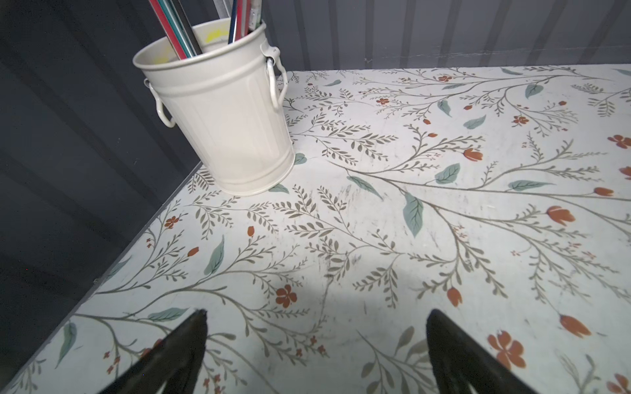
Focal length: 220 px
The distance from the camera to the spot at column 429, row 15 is 31 cm.
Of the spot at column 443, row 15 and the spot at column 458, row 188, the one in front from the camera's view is the spot at column 458, row 188.
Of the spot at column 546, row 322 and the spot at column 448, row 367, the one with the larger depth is the spot at column 546, row 322.
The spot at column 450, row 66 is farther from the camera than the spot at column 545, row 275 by 21 cm.
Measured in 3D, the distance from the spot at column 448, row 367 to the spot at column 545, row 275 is 11 cm.
